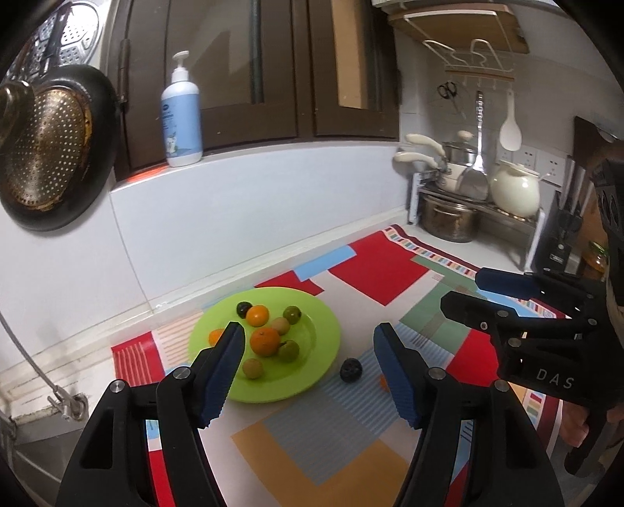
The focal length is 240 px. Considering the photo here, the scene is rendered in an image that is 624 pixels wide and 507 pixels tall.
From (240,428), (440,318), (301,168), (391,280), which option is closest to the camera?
(240,428)

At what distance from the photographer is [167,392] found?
6.1 cm

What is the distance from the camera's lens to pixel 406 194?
26.79 inches

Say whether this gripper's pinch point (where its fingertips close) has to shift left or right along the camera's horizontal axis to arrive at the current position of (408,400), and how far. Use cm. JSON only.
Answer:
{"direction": "right", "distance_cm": 3.4}

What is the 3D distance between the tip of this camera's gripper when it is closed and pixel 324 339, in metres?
0.201

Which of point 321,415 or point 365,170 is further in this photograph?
point 365,170

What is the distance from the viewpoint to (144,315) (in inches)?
12.58

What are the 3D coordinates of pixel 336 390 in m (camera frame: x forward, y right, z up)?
(0.262, 0.033, -0.154)

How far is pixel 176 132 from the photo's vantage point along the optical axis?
26.4 centimetres

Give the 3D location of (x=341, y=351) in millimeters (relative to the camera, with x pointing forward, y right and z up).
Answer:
(314, 45, -121)

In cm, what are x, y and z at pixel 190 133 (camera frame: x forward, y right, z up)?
(27.8, -17.2, 19.0)

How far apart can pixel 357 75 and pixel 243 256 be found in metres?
0.543

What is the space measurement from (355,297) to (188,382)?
0.370 metres

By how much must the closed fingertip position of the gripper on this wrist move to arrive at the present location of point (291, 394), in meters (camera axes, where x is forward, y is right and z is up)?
(0.111, -0.020, -0.112)

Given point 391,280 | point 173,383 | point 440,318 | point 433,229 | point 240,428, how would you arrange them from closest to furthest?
point 173,383 → point 240,428 → point 440,318 → point 391,280 → point 433,229

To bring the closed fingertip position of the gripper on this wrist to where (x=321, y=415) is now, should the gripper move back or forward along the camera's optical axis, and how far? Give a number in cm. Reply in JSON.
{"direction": "forward", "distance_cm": 10.3}

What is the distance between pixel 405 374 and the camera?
0.244ft

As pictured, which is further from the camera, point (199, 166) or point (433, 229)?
point (433, 229)

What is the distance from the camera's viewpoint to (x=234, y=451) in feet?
0.628

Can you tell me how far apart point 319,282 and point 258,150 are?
0.880 ft

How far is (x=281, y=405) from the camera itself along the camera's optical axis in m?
0.246

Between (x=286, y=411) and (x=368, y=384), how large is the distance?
10.5 cm

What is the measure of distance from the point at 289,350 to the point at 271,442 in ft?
0.396

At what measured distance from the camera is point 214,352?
0.088 m

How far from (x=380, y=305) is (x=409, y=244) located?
0.874ft

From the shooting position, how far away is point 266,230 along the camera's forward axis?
0.424 meters

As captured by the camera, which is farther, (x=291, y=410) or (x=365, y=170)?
(x=365, y=170)
